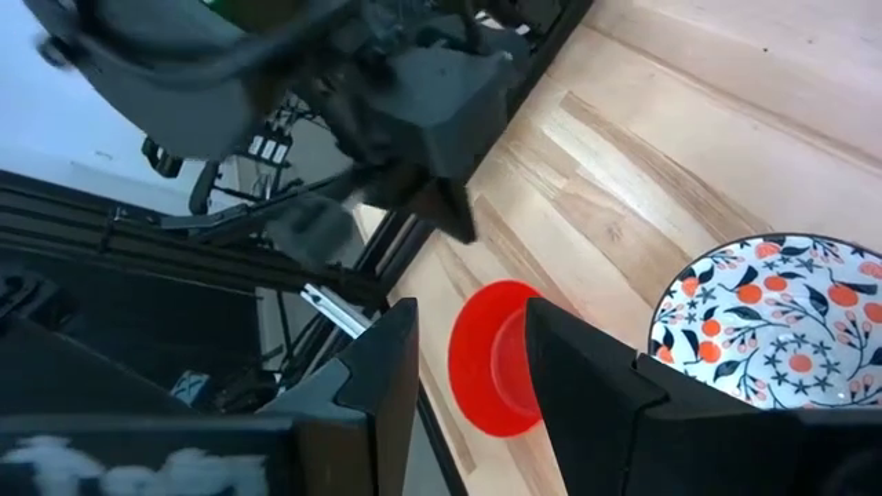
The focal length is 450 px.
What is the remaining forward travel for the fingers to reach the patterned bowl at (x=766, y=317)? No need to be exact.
12 centimetres.
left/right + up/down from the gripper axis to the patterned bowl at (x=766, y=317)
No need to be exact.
17 centimetres to the right; 7 centimetres down.
